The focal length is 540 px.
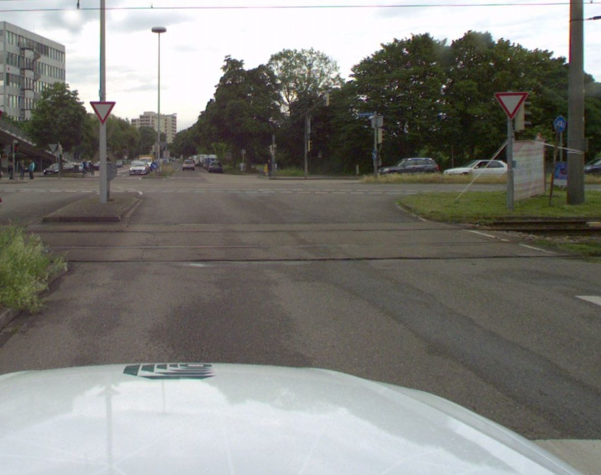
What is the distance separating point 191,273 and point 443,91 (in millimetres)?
55707

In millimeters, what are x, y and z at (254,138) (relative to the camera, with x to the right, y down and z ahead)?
(-5686, -11586, 64751)

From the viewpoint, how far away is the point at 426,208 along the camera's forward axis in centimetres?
1637

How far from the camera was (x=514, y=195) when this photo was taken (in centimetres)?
1766

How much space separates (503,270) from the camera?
8.37 m

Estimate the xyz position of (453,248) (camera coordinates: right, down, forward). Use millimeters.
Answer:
(2450, 119, 10336)

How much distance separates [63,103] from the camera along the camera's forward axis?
4655 cm

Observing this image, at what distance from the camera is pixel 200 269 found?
750cm

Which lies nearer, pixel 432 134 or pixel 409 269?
pixel 409 269

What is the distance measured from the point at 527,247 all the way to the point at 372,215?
5.03 metres

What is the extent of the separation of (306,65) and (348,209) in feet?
174

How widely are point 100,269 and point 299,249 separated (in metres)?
3.61

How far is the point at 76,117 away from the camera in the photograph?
4631 cm

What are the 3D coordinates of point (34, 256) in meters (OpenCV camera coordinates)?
(-3.32, 0.28, 6.32)

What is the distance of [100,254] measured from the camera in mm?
8404

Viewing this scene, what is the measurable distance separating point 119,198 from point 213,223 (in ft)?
21.4

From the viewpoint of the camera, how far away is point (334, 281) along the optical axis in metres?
7.22

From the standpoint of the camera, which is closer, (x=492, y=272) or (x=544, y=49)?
(x=492, y=272)

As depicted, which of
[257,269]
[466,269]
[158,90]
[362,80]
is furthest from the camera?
[362,80]

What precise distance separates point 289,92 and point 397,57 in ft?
50.9

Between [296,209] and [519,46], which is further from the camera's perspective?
[519,46]

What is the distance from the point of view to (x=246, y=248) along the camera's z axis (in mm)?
9599

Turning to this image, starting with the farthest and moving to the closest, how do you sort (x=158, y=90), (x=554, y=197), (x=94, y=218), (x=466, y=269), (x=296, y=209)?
(x=158, y=90) > (x=554, y=197) > (x=296, y=209) > (x=94, y=218) > (x=466, y=269)
